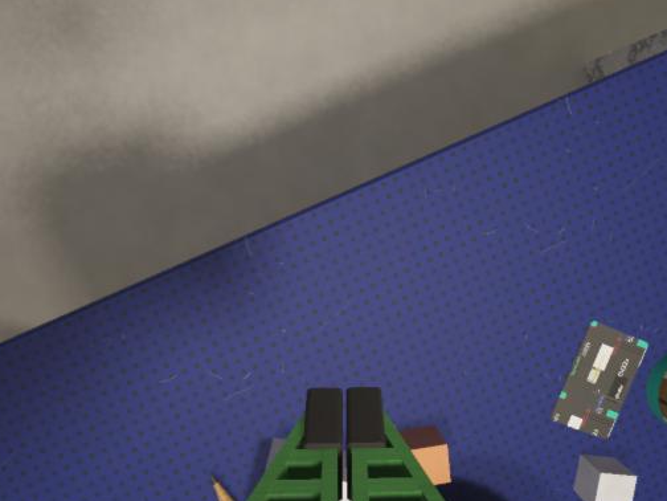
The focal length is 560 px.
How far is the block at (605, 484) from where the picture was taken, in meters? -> 0.422
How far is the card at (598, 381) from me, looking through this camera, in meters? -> 0.444
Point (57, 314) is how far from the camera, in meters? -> 1.121
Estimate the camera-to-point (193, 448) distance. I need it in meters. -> 0.423
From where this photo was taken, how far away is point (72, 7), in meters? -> 1.060
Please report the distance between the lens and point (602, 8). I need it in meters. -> 1.141
